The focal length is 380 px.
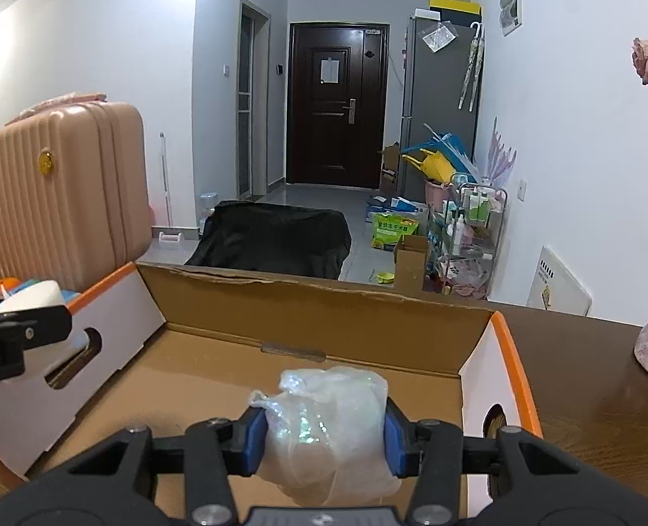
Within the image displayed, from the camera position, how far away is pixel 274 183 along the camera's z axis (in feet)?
14.169

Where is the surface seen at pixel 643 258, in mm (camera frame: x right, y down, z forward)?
(693, -42, 597)

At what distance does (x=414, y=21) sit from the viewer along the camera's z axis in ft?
7.390

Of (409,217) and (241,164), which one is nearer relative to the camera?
(409,217)

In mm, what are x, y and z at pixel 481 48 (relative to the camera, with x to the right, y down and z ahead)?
(1098, -1580, 2192)

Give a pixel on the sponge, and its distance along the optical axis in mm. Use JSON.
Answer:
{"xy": [27, 298], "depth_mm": 149}

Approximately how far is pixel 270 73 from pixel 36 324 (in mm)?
4074

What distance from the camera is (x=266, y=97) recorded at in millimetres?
3592

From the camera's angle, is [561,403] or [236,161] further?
[236,161]

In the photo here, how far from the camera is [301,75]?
13.430 feet

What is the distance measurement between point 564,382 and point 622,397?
0.071 meters

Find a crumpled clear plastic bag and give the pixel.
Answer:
(326,436)

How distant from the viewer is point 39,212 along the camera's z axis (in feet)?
1.095

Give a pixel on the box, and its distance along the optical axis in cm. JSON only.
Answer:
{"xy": [347, 351], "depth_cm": 30.4}

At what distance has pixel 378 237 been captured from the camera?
254.5 cm

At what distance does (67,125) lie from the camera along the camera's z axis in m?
0.300

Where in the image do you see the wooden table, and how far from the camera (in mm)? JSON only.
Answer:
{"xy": [600, 431], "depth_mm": 224}

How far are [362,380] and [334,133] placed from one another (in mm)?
4492

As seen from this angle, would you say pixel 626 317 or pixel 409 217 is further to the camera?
pixel 409 217

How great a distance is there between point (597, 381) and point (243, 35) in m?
3.737

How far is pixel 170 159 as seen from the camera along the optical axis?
2.486 m
